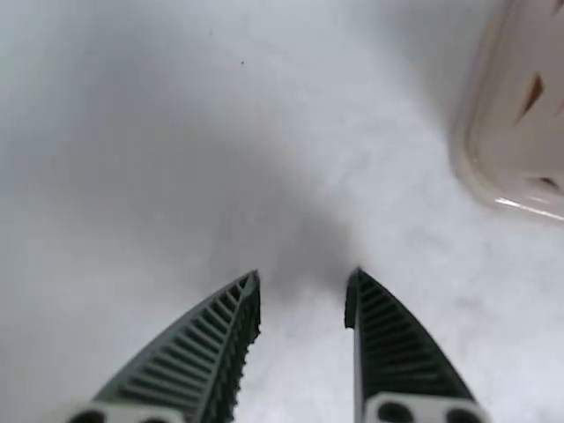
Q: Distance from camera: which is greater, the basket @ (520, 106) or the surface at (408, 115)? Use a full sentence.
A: Of the basket @ (520, 106) and the surface at (408, 115), the one with the larger depth is the surface at (408, 115).
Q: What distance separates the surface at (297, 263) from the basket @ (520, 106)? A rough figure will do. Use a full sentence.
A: A straight line from the surface at (297, 263) to the basket @ (520, 106) would be 0.08 meters long.
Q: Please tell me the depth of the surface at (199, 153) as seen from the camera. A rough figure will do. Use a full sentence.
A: The distance from the camera to the surface at (199, 153) is 0.13 meters.
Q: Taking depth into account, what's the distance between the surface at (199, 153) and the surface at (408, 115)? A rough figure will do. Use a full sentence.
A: Measured in 3D, the distance from the surface at (199, 153) to the surface at (408, 115) is 0.07 meters.
